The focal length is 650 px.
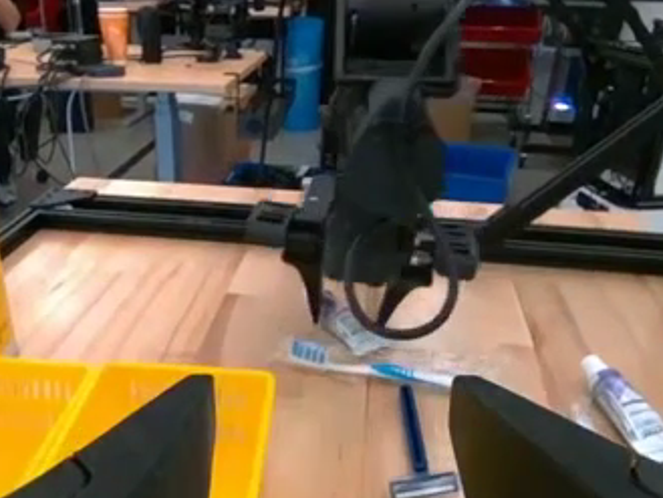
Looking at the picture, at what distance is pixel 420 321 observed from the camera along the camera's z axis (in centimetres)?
58.7

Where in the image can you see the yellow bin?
(31, 440)

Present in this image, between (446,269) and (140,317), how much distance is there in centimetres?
26.9

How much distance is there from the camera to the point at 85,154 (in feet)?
12.000

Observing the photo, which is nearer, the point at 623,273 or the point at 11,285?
the point at 11,285

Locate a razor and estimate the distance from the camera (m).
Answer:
(420, 456), 0.418 m

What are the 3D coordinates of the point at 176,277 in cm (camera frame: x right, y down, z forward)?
(-15.7, 2.9, 64.7)

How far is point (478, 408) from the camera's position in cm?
9.3

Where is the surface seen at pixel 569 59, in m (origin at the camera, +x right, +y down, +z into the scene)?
(1.314, -1.050, 3.836)

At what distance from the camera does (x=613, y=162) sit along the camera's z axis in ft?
2.211

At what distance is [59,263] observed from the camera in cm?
66.2

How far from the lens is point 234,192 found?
34.72 inches

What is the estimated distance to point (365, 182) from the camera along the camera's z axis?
1.323 ft

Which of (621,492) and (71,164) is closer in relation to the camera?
(621,492)

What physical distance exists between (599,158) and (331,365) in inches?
13.92

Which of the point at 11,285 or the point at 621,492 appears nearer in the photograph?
the point at 621,492

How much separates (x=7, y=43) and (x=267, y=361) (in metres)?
2.206

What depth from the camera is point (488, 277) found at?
0.681 metres

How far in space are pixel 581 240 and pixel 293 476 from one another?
1.541 feet
